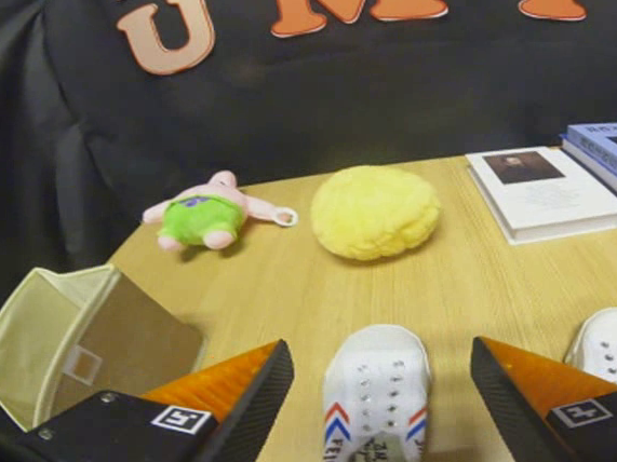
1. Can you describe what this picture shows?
A gripper's two fingers are over a wooden table holding white shoes, a fluffy yellow ball, a pink and green plush toy, books and a beige box, with a dark cloth behind.
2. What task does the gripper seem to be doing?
It seems to be reaching to pick up a white shoe from the table.
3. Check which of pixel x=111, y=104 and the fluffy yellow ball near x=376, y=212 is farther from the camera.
Pixel x=111, y=104
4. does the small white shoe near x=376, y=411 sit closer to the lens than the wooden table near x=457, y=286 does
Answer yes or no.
Yes
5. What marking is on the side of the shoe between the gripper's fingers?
It has red and blue V-shaped stripes.
